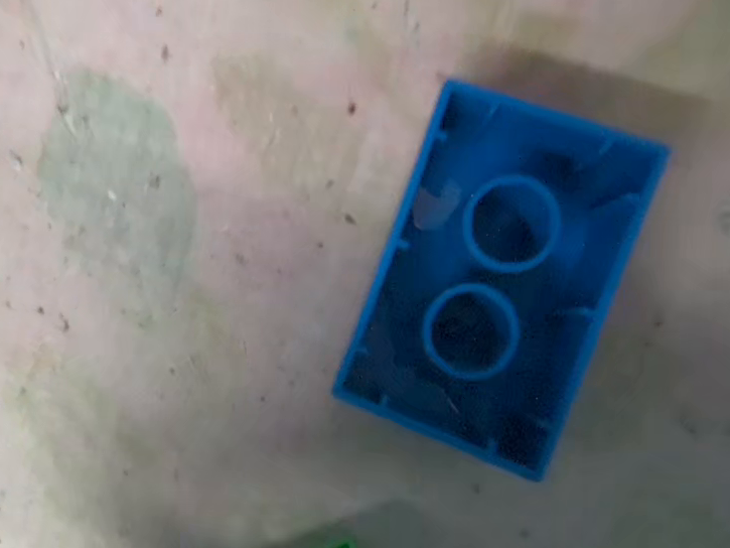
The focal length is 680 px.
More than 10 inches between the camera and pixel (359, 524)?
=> No
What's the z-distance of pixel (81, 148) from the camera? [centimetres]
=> Around 12.9 centimetres
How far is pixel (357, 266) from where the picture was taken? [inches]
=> Around 5.1 inches
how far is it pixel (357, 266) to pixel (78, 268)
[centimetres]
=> Around 5.5 centimetres
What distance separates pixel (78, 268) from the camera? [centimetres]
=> Around 12.8 centimetres
